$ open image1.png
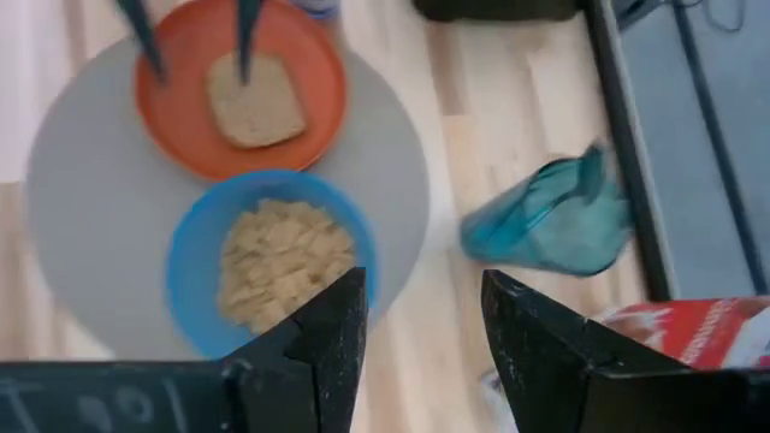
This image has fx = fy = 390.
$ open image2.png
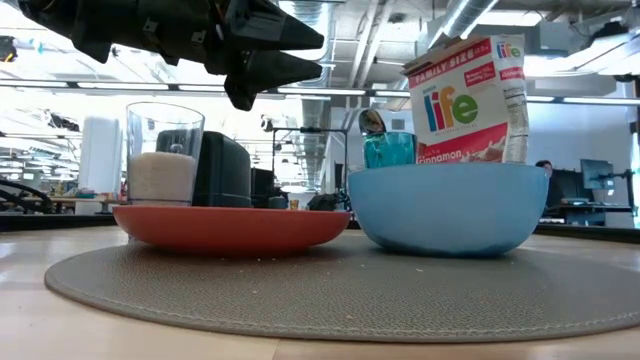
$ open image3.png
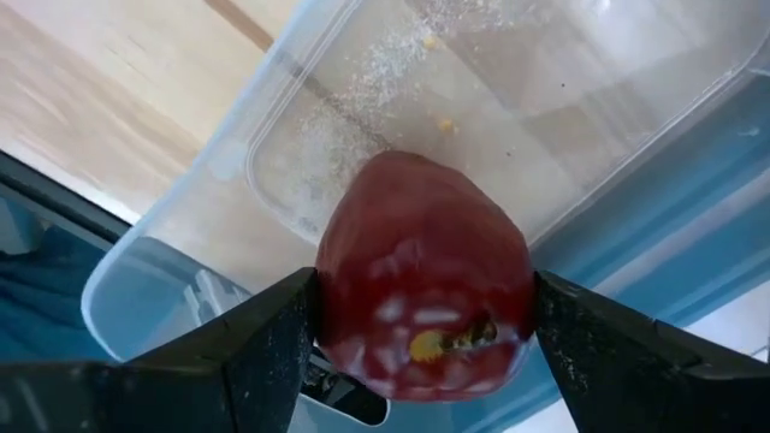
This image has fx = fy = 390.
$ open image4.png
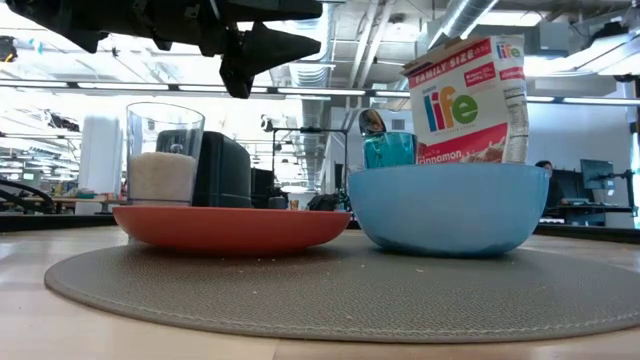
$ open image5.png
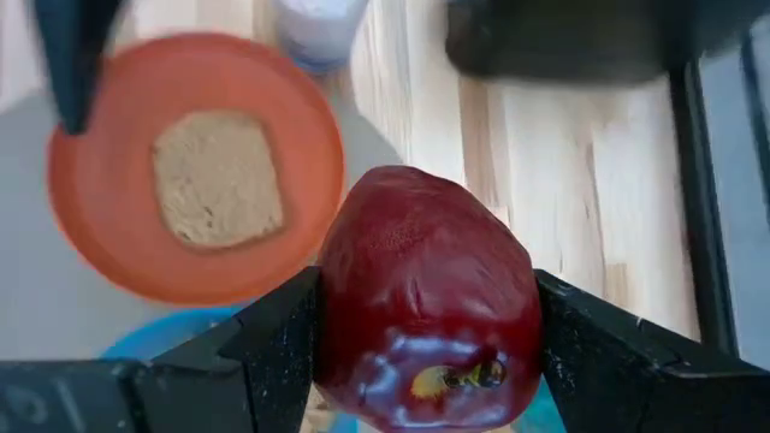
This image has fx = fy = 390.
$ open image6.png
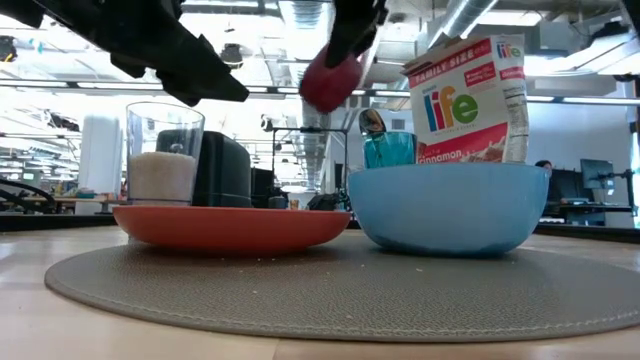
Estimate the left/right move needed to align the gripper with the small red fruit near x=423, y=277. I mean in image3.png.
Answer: left 0.3 cm
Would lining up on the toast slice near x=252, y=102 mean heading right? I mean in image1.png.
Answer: no
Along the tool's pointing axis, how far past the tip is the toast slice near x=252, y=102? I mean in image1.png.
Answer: about 30.7 cm
